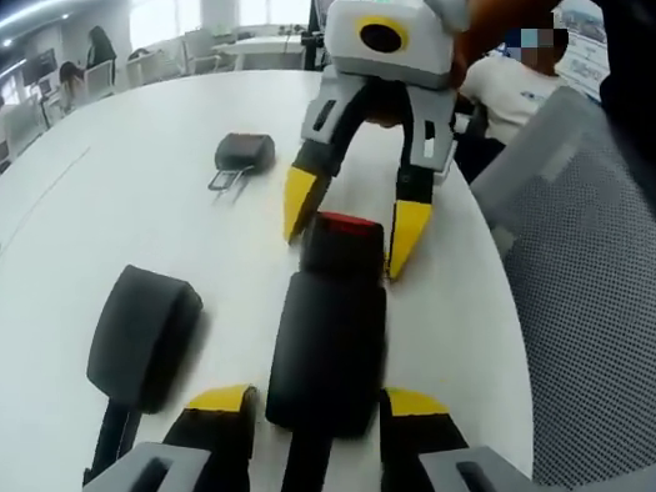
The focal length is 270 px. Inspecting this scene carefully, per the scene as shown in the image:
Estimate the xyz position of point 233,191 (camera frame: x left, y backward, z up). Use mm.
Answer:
(82, -217, 48)

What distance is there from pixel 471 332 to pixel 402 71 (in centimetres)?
17.8

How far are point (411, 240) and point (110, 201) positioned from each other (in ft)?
0.887

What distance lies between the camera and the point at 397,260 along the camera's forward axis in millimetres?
154

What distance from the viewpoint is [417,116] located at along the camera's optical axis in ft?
0.487

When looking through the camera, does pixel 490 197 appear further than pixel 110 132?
No

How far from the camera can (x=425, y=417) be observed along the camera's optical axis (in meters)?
0.074

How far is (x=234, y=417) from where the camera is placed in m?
0.072

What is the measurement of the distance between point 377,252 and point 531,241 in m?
0.179

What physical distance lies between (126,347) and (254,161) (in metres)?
0.190

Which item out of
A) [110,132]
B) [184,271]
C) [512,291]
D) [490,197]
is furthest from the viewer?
[110,132]

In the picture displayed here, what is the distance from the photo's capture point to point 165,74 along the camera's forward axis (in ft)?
8.644

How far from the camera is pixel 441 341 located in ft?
0.490

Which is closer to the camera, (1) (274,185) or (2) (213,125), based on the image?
(1) (274,185)

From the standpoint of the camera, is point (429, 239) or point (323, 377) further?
point (429, 239)

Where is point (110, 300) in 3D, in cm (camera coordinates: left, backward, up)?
(12.0, -10.7, -2.8)

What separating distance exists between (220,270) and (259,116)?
0.266 metres

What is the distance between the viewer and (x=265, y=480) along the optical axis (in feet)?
0.281

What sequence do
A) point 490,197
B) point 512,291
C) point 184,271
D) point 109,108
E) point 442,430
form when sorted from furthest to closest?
point 109,108, point 490,197, point 512,291, point 184,271, point 442,430

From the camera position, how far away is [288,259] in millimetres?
176

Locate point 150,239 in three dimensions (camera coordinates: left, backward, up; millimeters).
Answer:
(137, -171, 7)

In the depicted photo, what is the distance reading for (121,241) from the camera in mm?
166

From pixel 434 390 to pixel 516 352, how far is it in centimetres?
8.1
